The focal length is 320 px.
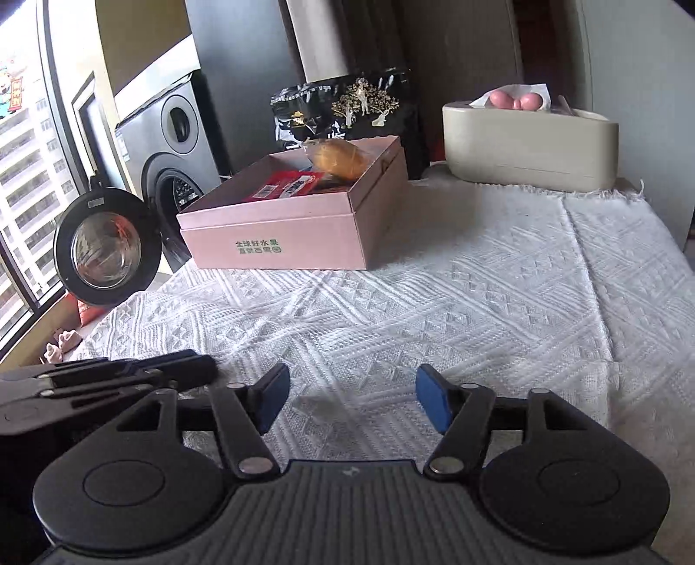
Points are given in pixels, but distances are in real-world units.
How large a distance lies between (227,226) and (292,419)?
196 mm

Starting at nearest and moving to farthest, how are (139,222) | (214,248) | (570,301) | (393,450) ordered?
(393,450)
(570,301)
(214,248)
(139,222)

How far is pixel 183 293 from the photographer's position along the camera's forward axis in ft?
0.982

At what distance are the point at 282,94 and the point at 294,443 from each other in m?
0.493

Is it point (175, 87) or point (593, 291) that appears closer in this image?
point (593, 291)

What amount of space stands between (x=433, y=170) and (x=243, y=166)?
0.564 m

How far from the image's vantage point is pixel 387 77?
368 millimetres

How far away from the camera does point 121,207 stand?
1.002m

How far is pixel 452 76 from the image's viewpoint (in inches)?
26.13

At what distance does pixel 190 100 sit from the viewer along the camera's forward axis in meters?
0.671

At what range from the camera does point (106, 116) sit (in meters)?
0.946

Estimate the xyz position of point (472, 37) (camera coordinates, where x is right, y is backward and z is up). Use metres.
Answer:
(0.300, -0.580, 0.645)

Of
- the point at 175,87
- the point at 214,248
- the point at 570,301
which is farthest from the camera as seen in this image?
the point at 175,87

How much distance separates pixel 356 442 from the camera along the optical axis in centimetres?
14.1

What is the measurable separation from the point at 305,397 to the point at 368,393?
0.113 feet

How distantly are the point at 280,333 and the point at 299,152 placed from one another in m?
0.307

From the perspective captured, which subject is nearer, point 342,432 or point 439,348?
point 342,432

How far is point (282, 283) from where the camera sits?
0.275 m

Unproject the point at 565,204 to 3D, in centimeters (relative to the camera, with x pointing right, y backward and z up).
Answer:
(24.2, -30.1, 10.3)

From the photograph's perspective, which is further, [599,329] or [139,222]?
[139,222]

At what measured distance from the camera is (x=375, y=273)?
26.0 cm

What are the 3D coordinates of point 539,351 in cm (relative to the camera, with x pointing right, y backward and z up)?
(10.8, -16.4, -3.3)

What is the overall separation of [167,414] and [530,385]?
0.157m
